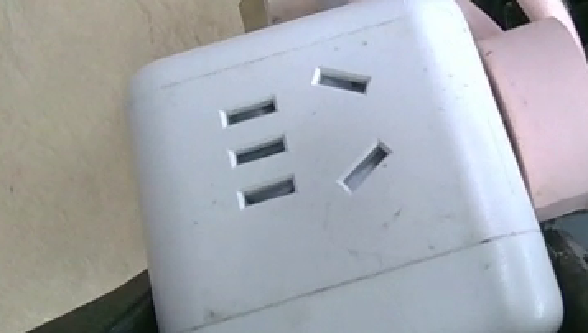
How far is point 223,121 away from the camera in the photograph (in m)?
0.11

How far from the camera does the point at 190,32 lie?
1.076ft

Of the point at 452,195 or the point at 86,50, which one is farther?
the point at 86,50

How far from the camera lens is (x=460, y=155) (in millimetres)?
100

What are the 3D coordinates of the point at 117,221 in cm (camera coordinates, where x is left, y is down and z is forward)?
(6.6, 2.1, 29.4)

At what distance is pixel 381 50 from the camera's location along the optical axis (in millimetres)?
106

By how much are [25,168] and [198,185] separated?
190 mm

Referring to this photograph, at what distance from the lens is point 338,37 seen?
0.354 ft

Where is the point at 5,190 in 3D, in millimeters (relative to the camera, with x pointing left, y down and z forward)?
(99, 8, 272)

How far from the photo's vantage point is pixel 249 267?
0.333ft

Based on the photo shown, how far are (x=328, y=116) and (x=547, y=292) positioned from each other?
4.0 centimetres

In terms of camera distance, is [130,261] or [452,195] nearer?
[452,195]

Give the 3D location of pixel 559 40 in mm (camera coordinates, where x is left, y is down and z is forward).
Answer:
(-47, -22, 118)

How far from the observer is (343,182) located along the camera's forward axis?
0.335ft

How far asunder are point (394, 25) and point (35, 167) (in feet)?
0.67

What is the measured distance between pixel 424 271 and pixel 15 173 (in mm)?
212

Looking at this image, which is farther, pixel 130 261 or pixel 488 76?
pixel 130 261

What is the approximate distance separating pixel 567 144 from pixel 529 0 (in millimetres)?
30

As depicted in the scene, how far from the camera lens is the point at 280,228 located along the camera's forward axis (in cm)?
10.2

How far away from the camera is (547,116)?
0.12 metres
